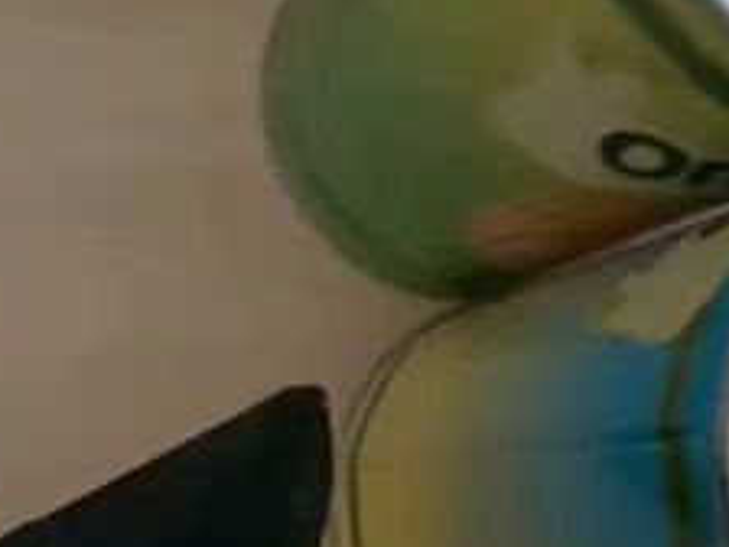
Checking: how far is point (x=268, y=480) from my camera right now in meters? Format: JSON

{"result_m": 0.09}

depth of point (x=86, y=219)
Answer in meters. Format: JSON

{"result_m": 0.16}

I'm checking: point (x=183, y=37) further than 0.24 m from the camera? Format: JSON

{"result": false}

What's the camera's distance to point (x=444, y=122) in meters? Format: JSON

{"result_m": 0.14}

Tell me how far into the scene point (x=359, y=434) sits, measured from the camera. Answer in meters. Format: JSON

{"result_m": 0.16}

What's the as-the-crow-flies distance from point (x=483, y=239) to point (x=86, y=219) in meters? Format: JSON

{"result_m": 0.06}

